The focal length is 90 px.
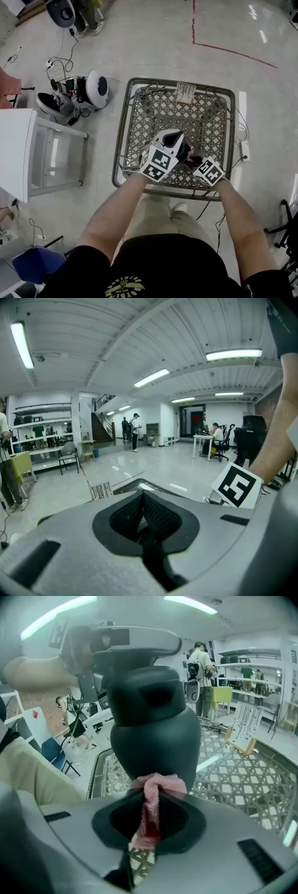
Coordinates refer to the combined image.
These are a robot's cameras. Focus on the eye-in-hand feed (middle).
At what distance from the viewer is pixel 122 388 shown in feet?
10.928

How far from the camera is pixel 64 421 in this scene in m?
1.909

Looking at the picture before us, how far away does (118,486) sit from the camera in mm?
1413

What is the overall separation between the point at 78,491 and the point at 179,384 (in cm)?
469.1

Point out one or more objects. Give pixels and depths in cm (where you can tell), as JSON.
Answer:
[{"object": "ribbed white ceiling", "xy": [125, 333]}, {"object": "desk", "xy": [202, 436], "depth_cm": 249.2}, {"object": "staircase", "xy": [101, 427], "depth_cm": 472.0}]

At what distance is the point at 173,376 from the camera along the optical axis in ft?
7.773

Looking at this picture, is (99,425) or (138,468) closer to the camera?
(138,468)

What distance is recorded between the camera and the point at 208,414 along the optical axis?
489.4 centimetres

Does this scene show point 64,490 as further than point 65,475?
No

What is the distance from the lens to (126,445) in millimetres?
4086

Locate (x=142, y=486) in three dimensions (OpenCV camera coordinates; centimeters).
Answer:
(-3.8, 24.0, 51.0)

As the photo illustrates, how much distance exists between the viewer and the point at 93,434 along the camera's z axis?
4.462 m

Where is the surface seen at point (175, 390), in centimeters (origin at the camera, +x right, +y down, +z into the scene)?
(136.7, -274.5, 386.5)

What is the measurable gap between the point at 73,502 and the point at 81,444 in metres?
2.125

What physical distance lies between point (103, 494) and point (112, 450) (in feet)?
11.723

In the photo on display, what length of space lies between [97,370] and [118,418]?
4378 millimetres

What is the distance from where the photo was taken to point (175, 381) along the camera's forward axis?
2919 mm
